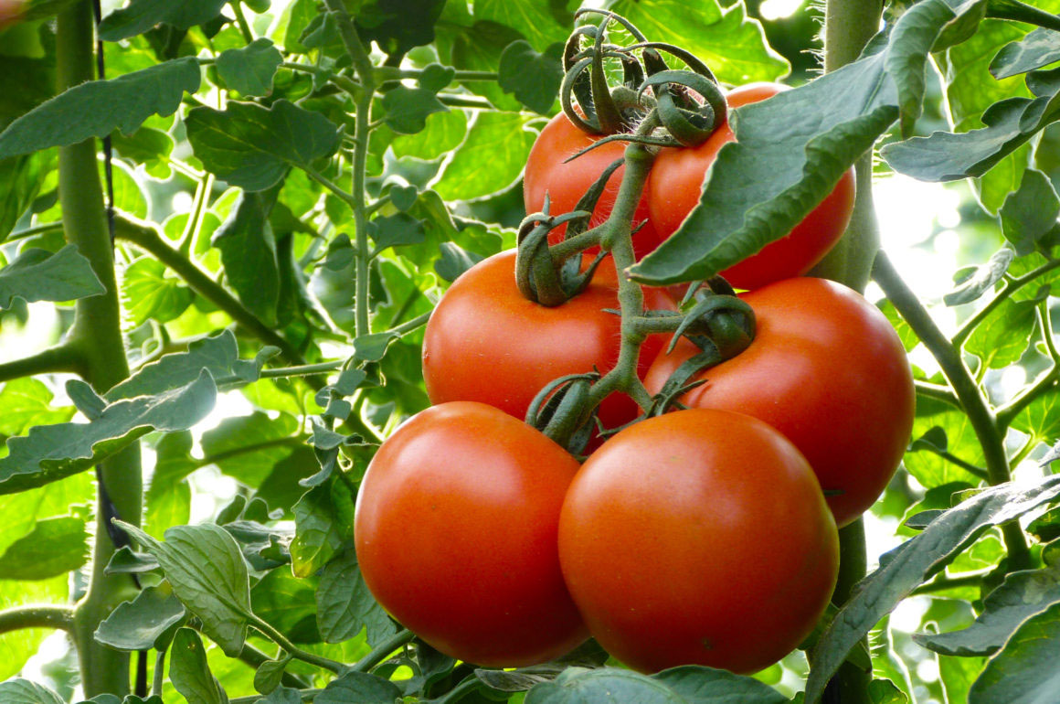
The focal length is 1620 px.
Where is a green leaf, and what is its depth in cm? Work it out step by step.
Pixel: (259, 141)
Opposite edges: (191, 142), (338, 139)
Size in pixels = √((338 − 191)² + (142 − 139)²) = 147 px
True size ≈ 5.6 cm
Depth = focal length × true size / size in pixels = 1620 × 5.6 / 147 = 61.7 cm
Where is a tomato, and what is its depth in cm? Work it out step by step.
Pixel: (697, 543)
Opposite edges: (560, 517), (837, 569)
Size in pixels = √((837 − 560)² + (569 − 517)²) = 282 px
True size ≈ 7.0 cm
Depth = focal length × true size / size in pixels = 1620 × 7.0 / 282 = 40.2 cm
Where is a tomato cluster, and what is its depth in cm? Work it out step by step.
Pixel: (661, 480)
Opposite edges: (372, 591), (885, 319)
Size in pixels = √((885 − 372)² + (591 − 319)²) = 581 px
True size ≈ 15.3 cm
Depth = focal length × true size / size in pixels = 1620 × 15.3 / 581 = 42.7 cm
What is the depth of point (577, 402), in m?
0.43
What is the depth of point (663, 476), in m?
0.40
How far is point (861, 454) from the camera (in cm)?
43.1
